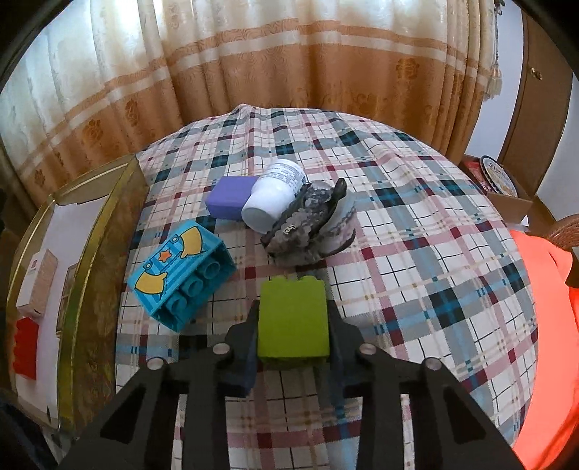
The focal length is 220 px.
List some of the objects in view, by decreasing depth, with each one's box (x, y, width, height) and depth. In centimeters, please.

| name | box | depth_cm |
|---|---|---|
| purple block | [206, 176, 53, 45] | 16.8 |
| white pill bottle | [241, 159, 65, 75] | 15.2 |
| gray scrunchie | [261, 178, 94, 88] | 12.8 |
| blue toy block | [128, 221, 108, 111] | 11.1 |

